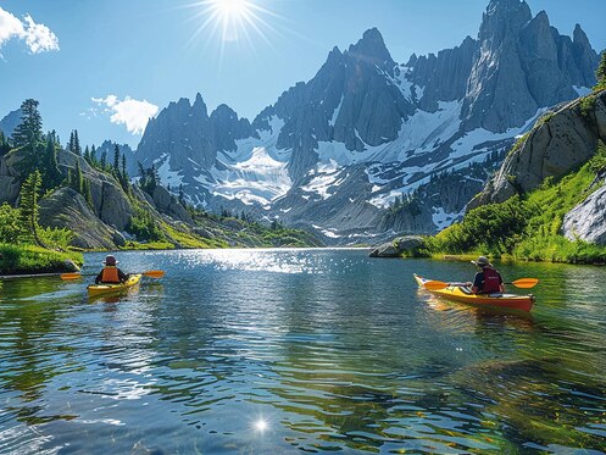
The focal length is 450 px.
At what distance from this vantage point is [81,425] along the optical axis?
7.96m

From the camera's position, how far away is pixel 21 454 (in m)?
6.83

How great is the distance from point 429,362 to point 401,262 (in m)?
59.4

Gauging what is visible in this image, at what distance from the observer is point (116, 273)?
29992 millimetres

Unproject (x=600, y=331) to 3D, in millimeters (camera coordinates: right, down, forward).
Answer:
(10876, 3801, 17039)

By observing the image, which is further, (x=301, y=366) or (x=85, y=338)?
(x=85, y=338)

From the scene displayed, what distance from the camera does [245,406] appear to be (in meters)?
9.21

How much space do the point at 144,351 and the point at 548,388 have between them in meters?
11.1

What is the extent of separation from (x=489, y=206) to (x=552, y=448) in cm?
7310

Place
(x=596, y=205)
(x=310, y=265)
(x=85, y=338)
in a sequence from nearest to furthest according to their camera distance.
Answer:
1. (x=85, y=338)
2. (x=596, y=205)
3. (x=310, y=265)

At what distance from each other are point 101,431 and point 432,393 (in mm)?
6706

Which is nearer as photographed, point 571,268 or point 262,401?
point 262,401

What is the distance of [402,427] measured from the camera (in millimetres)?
7971

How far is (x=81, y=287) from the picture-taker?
3313cm

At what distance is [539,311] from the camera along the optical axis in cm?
2174

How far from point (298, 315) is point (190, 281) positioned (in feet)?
72.3

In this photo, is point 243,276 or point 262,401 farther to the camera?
point 243,276

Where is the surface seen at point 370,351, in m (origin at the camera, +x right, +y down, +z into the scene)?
(2.05, 3.84, 14.07)

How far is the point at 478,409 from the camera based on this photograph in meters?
8.93

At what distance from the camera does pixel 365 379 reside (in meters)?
11.0

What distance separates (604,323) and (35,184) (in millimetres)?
71966

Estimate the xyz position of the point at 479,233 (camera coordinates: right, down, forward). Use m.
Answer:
(29.18, 1.03, 76.26)

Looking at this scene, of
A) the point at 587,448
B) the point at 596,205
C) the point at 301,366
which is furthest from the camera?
the point at 596,205
